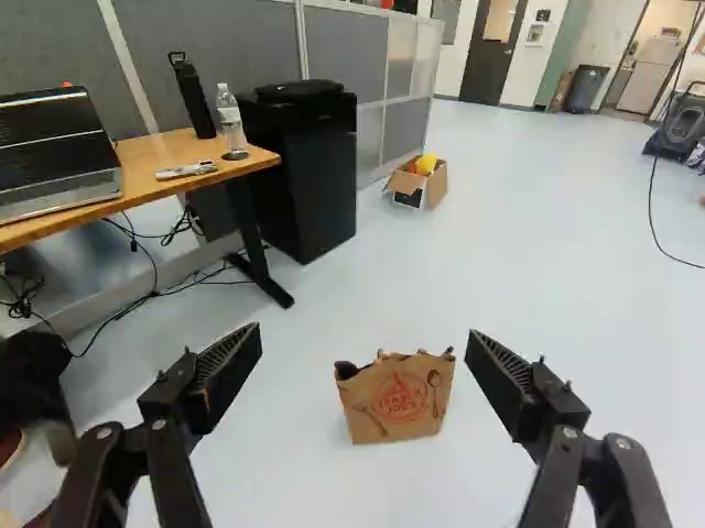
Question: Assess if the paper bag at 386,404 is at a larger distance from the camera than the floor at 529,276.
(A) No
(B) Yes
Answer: (A)

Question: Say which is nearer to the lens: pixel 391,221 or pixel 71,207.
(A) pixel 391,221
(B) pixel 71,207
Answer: (B)

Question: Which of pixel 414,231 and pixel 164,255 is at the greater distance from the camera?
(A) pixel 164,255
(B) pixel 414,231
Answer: (B)

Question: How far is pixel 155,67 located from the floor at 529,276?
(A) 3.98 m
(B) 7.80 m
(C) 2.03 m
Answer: (C)

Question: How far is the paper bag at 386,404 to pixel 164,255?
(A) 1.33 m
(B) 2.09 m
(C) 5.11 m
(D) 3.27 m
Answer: (A)

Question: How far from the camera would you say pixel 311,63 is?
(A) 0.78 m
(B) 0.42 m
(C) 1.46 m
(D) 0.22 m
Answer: (C)

